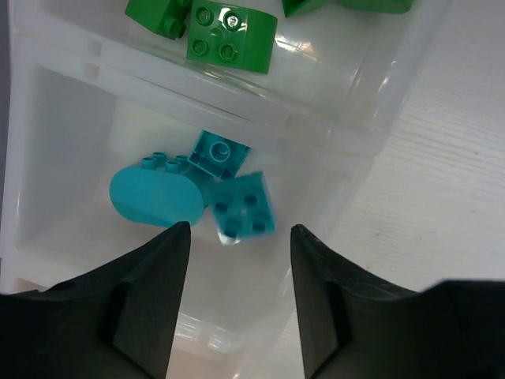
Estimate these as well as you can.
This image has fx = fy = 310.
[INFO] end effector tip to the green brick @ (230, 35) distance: 0.10 m
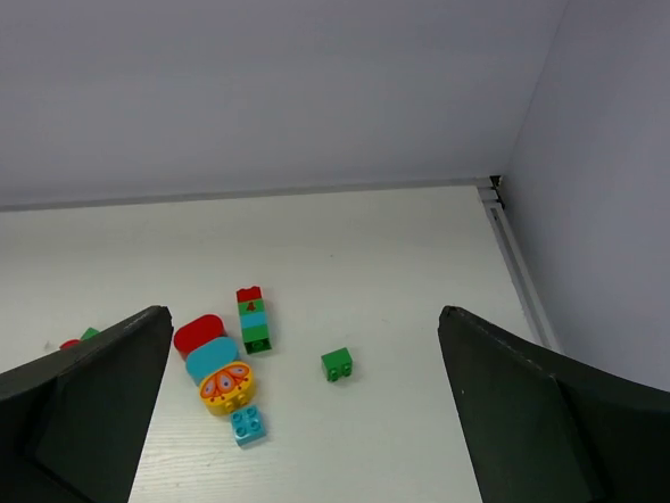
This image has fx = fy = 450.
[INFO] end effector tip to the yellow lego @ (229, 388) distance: 0.37 m
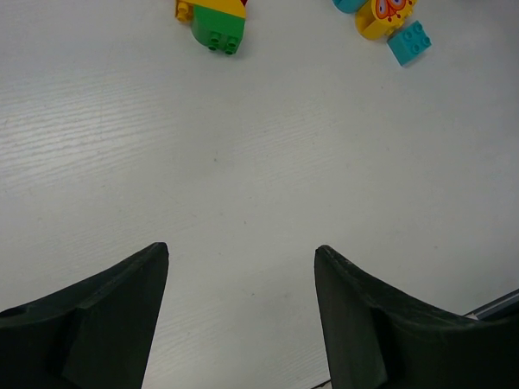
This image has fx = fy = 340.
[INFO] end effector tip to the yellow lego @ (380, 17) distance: 0.31 m
